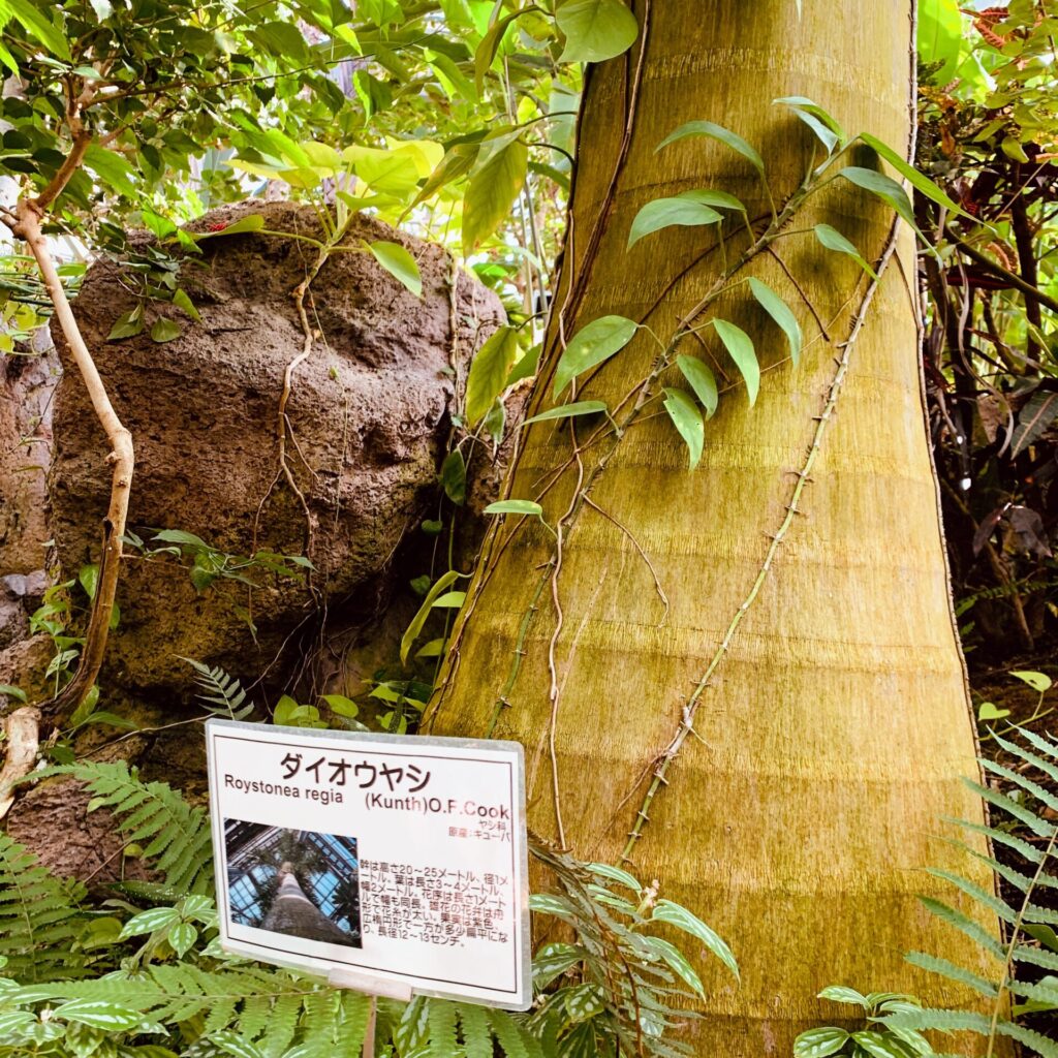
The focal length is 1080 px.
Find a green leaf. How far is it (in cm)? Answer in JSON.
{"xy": [493, 192], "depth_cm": 120.4}
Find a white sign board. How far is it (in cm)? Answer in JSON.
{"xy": [375, 857], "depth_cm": 75.9}
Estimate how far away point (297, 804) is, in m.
0.785
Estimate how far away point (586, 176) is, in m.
1.122
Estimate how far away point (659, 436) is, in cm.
97.9
